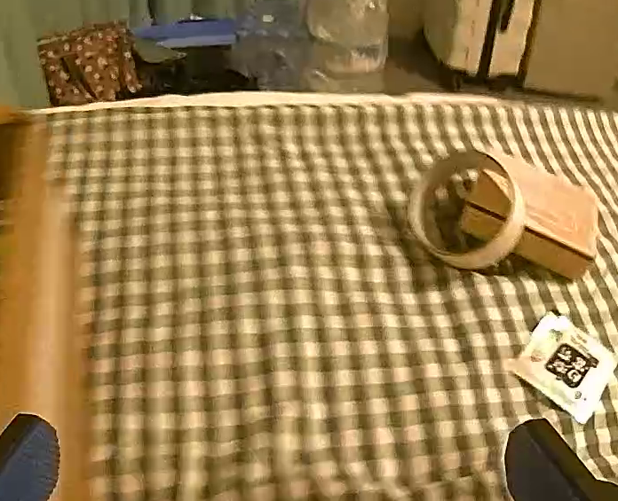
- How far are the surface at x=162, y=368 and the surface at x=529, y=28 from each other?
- 167.9 centimetres
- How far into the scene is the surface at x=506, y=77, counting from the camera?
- 168.5 centimetres
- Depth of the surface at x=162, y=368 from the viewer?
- 29.5 centimetres
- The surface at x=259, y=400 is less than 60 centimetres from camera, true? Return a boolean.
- true
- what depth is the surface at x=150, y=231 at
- 36.2 centimetres
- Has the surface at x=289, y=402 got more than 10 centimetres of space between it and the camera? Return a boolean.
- true
